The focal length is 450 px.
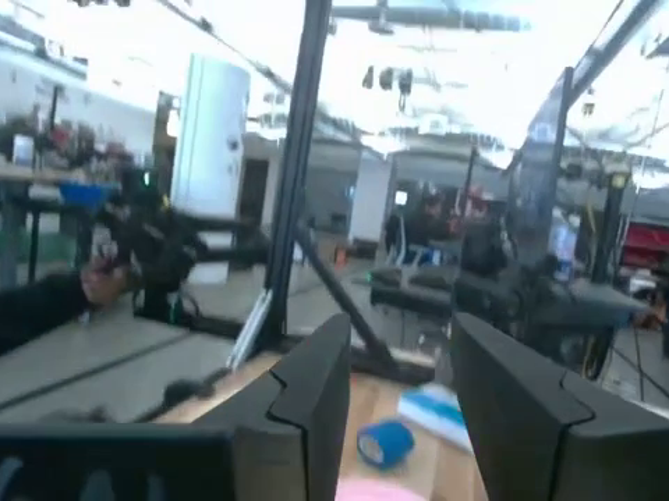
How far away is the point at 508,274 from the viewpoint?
604mm

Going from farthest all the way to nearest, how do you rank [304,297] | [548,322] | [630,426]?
[304,297] > [548,322] > [630,426]

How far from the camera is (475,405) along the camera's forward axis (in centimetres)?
8.6

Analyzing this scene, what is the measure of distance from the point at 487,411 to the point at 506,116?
488.8 centimetres

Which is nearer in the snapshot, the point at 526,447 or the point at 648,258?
the point at 526,447

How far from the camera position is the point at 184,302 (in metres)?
0.911

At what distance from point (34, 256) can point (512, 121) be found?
14.055 feet

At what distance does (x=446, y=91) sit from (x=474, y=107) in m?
0.329

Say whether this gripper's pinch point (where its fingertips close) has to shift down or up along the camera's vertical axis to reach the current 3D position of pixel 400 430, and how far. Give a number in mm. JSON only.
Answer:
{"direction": "down", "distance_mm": 191}

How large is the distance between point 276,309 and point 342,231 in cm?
400.7

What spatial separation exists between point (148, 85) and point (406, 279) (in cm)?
410.4

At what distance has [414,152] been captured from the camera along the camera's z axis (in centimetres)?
467.2

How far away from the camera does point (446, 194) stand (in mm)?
4539

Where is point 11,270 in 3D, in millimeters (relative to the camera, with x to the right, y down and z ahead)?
(-2188, 138, 3165)

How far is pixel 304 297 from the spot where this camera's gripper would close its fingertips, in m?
0.743

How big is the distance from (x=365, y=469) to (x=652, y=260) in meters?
4.375

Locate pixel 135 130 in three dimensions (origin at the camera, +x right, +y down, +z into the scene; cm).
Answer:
(-192.6, -117.2, 449.7)

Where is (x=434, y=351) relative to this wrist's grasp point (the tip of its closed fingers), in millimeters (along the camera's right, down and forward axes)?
(185, 184, 791)

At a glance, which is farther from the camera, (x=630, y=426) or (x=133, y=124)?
(x=133, y=124)

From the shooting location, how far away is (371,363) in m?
0.781

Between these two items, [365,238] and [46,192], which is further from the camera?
[365,238]

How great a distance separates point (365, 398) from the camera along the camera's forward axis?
26.62 inches

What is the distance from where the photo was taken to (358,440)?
516mm

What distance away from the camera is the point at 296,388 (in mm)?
68

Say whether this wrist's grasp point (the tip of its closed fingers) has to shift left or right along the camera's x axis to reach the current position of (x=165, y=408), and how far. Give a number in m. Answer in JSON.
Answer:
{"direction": "left", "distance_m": 0.224}

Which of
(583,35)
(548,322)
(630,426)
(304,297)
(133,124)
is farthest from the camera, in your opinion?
(133,124)

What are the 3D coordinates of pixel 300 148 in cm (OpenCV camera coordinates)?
(-5.8, -17.6, 78.4)
